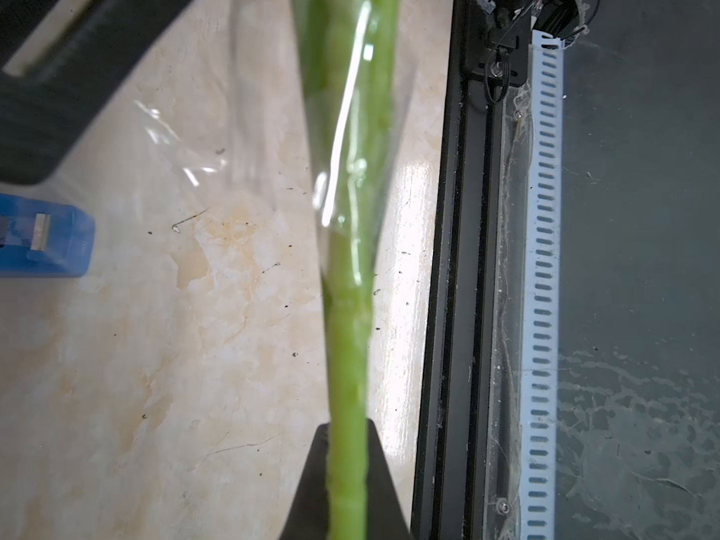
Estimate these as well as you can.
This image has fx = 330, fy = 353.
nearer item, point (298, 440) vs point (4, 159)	Point (4, 159).
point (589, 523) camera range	13.0 inches.
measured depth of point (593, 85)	15.1 inches.
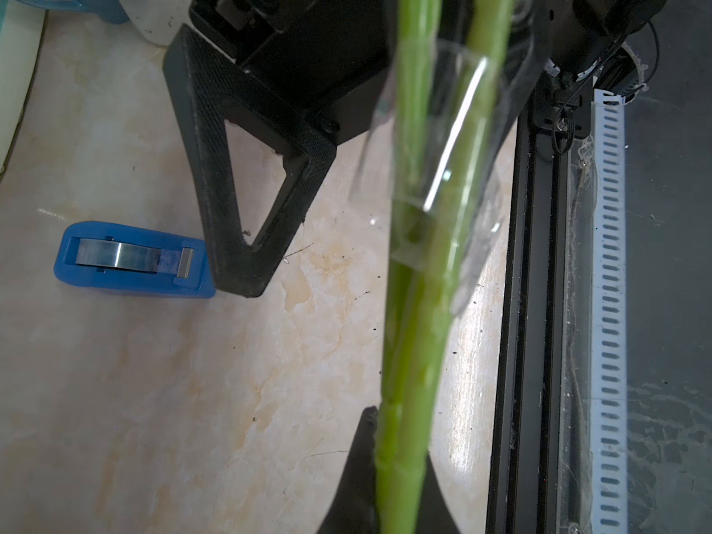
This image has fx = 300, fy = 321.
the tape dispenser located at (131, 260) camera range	10.8 inches.
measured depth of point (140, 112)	13.9 inches.
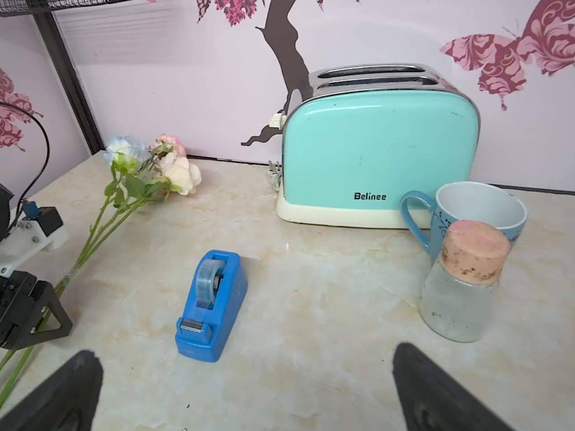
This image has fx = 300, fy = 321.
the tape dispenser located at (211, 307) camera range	14.2 inches.
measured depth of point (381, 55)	21.3 inches.
